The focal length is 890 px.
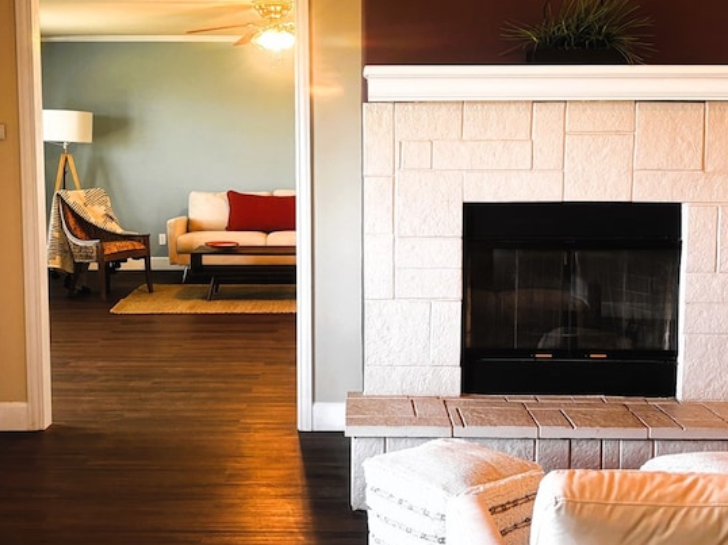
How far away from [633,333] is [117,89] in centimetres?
678

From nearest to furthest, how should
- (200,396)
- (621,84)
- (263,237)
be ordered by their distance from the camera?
(621,84), (200,396), (263,237)

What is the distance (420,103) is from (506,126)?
1.10 ft

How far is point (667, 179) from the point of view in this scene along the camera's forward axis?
335 centimetres

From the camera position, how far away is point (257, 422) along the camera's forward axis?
4027 millimetres

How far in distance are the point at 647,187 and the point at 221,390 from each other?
2.37 m

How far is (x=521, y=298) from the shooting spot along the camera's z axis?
3509 mm

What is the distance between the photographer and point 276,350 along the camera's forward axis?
5515mm

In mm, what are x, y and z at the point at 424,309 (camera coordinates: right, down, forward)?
(230, 140, 3416)

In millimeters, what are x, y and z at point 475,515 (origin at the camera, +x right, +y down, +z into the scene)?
(211, 461, 1700)

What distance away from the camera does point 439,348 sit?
11.2 feet

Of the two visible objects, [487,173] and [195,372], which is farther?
[195,372]

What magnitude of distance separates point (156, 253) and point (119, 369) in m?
4.26

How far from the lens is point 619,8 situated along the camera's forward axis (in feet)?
11.5

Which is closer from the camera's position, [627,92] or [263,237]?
[627,92]

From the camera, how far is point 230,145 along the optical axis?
9.04 metres

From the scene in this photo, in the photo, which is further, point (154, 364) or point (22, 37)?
point (154, 364)

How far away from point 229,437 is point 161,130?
582 cm

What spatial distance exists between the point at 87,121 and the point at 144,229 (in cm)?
124

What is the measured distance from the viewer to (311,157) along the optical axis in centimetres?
378

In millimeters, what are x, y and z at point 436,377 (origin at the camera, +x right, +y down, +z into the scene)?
(277, 405, 3433)

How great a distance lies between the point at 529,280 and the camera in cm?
350

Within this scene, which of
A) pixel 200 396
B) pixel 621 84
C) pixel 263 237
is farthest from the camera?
pixel 263 237
